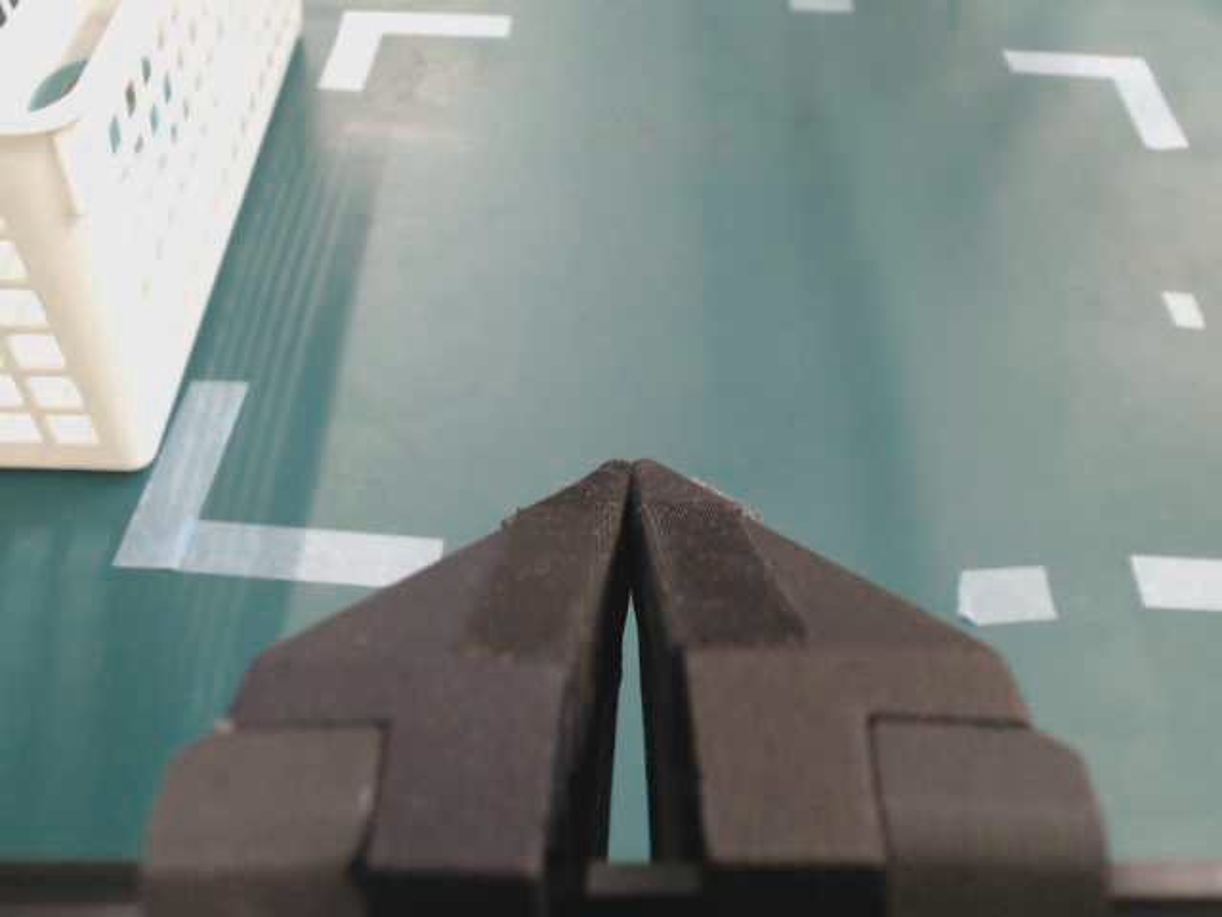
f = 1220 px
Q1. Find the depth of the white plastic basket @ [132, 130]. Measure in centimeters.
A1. Approximately 29.6 cm

